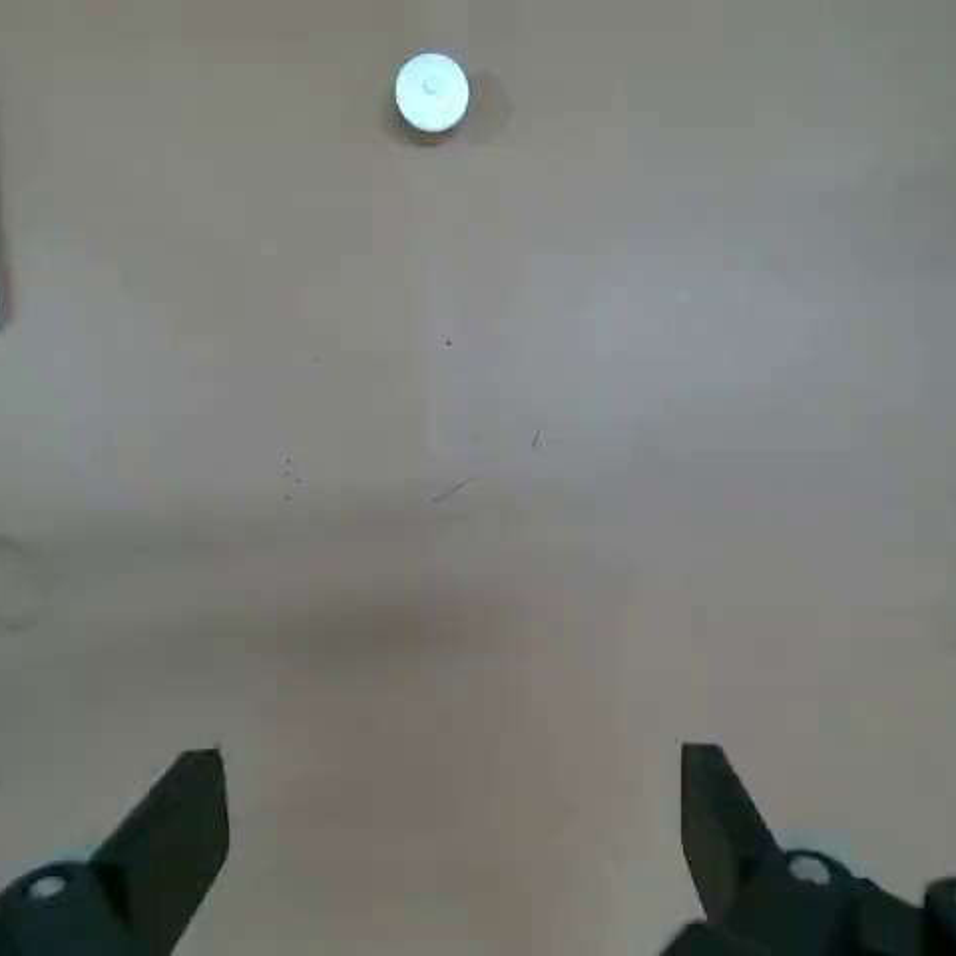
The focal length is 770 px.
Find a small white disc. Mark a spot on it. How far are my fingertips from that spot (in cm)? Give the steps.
Where the fingertips would meet: pixel (460, 751), depth ≈ 15.6 cm
Small white disc: pixel (431, 90), depth ≈ 53.9 cm
Forward = object depth − fingertip depth = 53.9 − 15.6 = 38.3 cm
Right of the fingertips ≈ -4.1 cm
Down from the fingertips ≈ -32.9 cm
Total distance = √(forward² + right² + down²) = √(38.3² + (-4.1)² + (-32.9)²) = 50.7 cm
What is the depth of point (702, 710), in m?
0.62
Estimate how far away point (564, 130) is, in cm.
57.7
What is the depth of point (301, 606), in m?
0.61
